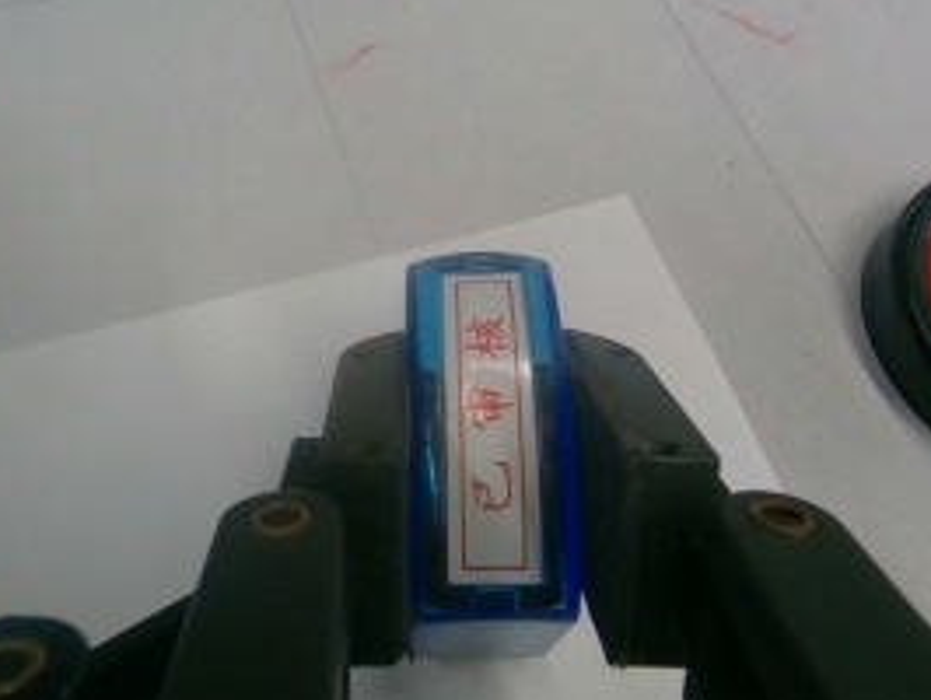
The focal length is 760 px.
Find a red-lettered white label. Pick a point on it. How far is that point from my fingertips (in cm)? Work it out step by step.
Where the fingertips would meet: pixel (474, 414), depth: about 11.2 cm
Red-lettered white label: pixel (484, 334), depth: about 9.2 cm
Forward = object depth - fingertip depth = 9.2 - 11.2 = -2.0 cm
Right of the fingertips: about 0.0 cm
Down from the fingertips: about -1.1 cm
Straight-line distance = sqrt(forward^2 + right^2 + down^2) = sqrt((-2.0)^2 + 0.0^2 + (-1.1)^2) = 2.3 cm
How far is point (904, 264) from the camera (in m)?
0.148
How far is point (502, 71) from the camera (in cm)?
18.0
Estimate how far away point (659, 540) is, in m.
0.076
